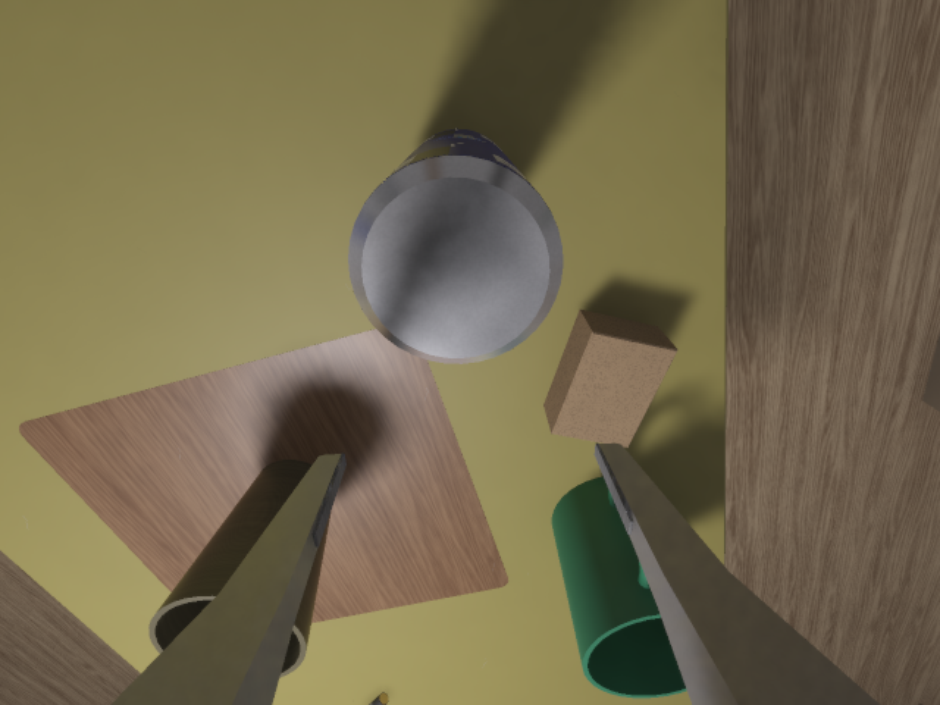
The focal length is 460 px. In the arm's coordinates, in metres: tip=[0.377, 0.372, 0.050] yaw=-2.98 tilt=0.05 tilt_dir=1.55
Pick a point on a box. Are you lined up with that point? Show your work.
Box: pixel (607, 378)
Spot straight below the gripper: (466, 284)
Error right in the picture: about 0.075 m
Error up in the picture: about -0.045 m
Picture right, in the arm's axes = (cos(yaw), sin(yaw)) = (cos(-2.98), sin(-2.98)) = (-0.987, -0.161)
Picture up, in the arm's axes = (-sin(yaw), cos(yaw)) = (0.161, -0.987)
Move = error right * picture right + error up * picture up = 0.075 * (-0.987, -0.161) + (-0.045) * (0.161, -0.987) = (-0.081, 0.032) m
Goal = tip + move = (0.377, 0.372) + (-0.081, 0.032) = (0.296, 0.404) m
Distance to move = sqrt((-0.081)^2 + 0.032^2) = 0.087 m
Lined up (within 0.02 m)? 0.087 >= 0.02, so no
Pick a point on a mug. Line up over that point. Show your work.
Mug: pixel (611, 598)
Spot straight below the gripper: (466, 284)
Error right in the picture: about 0.074 m
Error up in the picture: about -0.153 m
Picture right, in the arm's axes = (cos(yaw), sin(yaw)) = (cos(-2.98), sin(-2.98)) = (-0.987, -0.161)
Picture up, in the arm's axes = (-sin(yaw), cos(yaw)) = (0.161, -0.987)
Move = error right * picture right + error up * picture up = 0.074 * (-0.987, -0.161) + (-0.153) * (0.161, -0.987) = (-0.098, 0.139) m
Goal = tip + move = (0.377, 0.372) + (-0.098, 0.139) = (0.279, 0.511) m
Distance to move = sqrt((-0.098)^2 + 0.139^2) = 0.170 m
Lined up before the move (within 0.02 m)? 0.170 >= 0.02, so no
